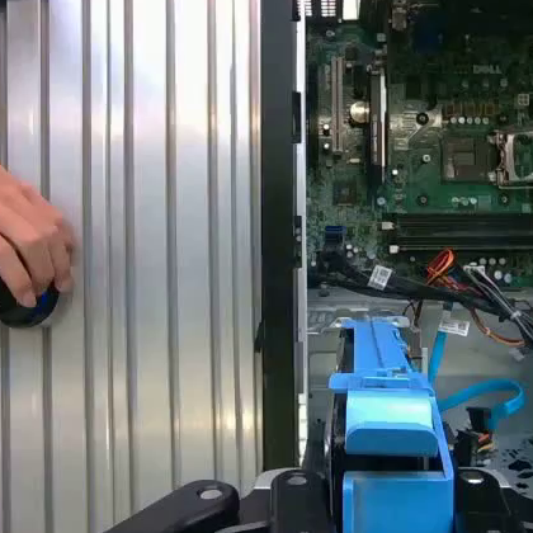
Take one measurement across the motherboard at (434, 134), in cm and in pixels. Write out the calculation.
Actual size ≈ 21.1 cm
Edges: (423, 267), (442, 41)
Size in pixels = sqrt((442 - 423)^2 + (267 - 41)^2) = 227 px
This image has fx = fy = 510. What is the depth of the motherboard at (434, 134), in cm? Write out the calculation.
Depth = focal length * actual size / size in pixels = 510 * 21.1 / 227 = 47.4 cm
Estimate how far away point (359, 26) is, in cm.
46.4
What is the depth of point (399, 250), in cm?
44.2
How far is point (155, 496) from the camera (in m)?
0.469
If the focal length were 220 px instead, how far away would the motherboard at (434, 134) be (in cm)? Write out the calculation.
Depth = focal length * actual size / size in pixels = 220 * 21.1 / 227 = 20.4 cm
